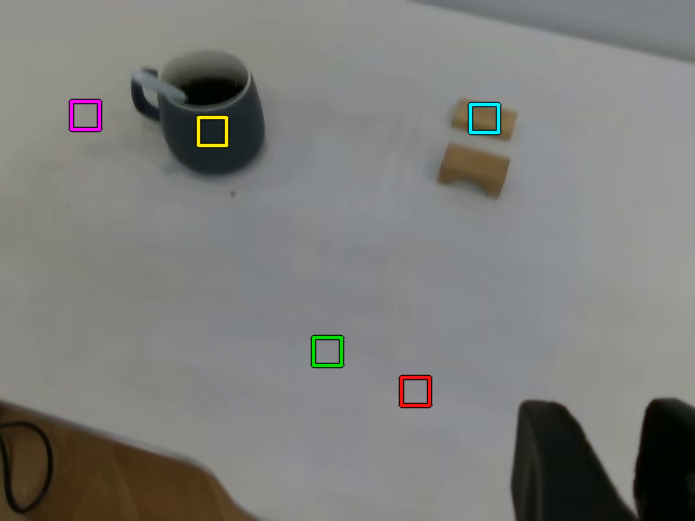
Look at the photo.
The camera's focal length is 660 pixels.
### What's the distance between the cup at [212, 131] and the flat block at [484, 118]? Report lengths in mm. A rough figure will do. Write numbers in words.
two hundred seventy-six millimetres

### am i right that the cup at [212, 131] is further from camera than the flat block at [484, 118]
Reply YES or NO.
NO

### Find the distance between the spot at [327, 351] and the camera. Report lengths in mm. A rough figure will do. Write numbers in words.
five hundred thirty-four millimetres

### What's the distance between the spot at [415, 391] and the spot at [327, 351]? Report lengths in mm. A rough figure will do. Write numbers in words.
seventy-seven millimetres

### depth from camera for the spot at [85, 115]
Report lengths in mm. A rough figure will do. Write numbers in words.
six hundred sixty millimetres

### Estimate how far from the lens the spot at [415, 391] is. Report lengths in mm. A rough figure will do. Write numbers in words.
five hundred nineteen millimetres

